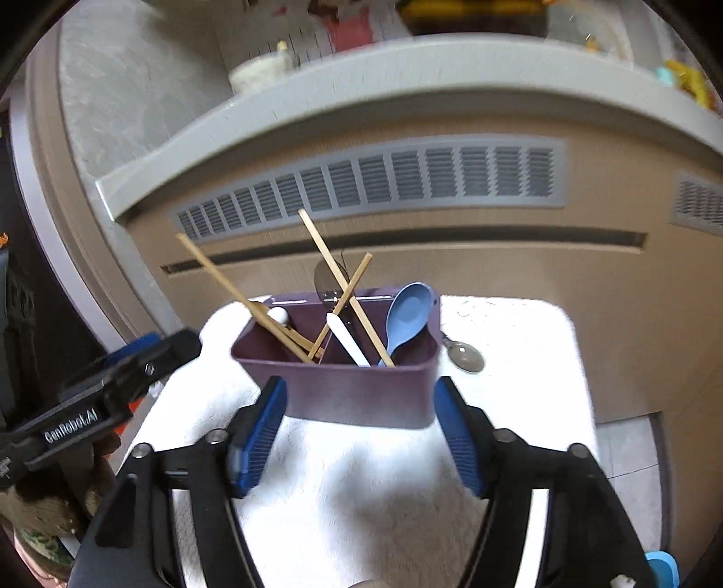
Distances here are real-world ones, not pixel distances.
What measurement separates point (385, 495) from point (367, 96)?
1.218 feet

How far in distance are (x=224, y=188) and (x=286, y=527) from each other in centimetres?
42.8

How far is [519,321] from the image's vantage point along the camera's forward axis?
312mm

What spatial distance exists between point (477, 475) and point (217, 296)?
556mm

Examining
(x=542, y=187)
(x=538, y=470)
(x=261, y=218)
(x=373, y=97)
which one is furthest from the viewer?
(x=261, y=218)

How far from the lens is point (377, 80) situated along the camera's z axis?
0.656ft

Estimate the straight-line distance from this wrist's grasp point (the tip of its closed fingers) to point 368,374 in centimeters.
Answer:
7.4

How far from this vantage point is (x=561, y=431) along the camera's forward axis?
0.197m

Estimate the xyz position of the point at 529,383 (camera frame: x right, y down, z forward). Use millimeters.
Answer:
(181, 83, 250)

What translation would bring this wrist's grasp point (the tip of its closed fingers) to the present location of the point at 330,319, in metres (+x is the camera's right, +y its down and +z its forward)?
(-0.028, -0.025, 0.117)

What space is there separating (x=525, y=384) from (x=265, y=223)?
0.390 m

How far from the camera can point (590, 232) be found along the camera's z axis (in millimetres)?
253

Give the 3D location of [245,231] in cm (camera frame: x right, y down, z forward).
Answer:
(-17.5, -11.3, 38.9)

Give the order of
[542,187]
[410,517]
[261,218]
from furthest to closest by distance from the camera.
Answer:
[261,218], [542,187], [410,517]

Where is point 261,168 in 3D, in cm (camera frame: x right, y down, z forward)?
(-12.8, -17.9, 31.5)

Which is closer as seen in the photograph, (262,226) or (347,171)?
(347,171)

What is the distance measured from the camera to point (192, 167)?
0.331 m

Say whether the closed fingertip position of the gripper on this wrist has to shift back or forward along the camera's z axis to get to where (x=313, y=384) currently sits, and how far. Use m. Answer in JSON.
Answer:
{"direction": "forward", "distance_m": 0.099}

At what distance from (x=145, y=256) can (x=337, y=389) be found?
58.1 centimetres

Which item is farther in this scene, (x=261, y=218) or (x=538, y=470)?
(x=261, y=218)

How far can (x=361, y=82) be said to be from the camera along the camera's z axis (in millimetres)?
204

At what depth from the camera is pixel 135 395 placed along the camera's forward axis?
9.7cm

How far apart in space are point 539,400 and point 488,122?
29.0cm

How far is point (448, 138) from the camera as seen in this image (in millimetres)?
243

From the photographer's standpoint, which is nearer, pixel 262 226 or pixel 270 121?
pixel 270 121

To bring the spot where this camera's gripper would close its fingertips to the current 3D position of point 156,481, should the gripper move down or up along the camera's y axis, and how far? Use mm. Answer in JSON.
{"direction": "down", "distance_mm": 18}

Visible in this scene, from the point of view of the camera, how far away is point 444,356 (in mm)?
309
